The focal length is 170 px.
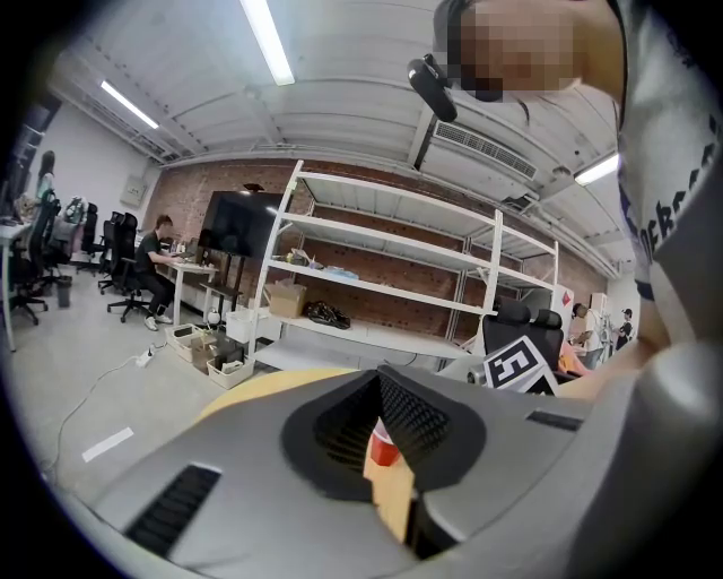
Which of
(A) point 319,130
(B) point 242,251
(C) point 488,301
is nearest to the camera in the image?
(C) point 488,301

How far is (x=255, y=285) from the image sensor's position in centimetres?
179.7

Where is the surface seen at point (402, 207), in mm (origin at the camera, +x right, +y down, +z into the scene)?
(321, -770, 1553)

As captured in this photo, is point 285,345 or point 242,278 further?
point 242,278

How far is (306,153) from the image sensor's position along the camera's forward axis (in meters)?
1.76

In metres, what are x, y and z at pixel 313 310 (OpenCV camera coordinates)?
(-0.443, 0.188, 1.301)

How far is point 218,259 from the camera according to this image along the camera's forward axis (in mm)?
1720

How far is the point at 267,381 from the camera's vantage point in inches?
13.23

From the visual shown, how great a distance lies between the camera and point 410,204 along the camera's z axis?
1.44 meters

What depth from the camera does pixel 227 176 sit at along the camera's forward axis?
185.0cm

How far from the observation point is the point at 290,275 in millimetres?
1791

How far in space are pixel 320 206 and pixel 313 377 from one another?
1934 millimetres

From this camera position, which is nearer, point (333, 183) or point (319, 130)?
point (333, 183)

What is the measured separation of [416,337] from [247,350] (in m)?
1.53

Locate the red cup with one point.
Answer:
[383, 444]

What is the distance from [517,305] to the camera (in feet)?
2.89

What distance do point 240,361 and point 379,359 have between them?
1.32 m

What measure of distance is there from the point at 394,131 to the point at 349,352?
2.55m
